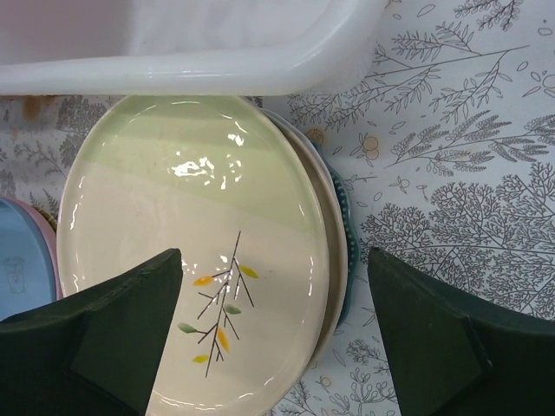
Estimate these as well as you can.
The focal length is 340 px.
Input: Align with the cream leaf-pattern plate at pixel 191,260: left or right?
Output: left
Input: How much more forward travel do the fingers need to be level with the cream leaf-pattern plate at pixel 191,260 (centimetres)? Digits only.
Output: 2.8
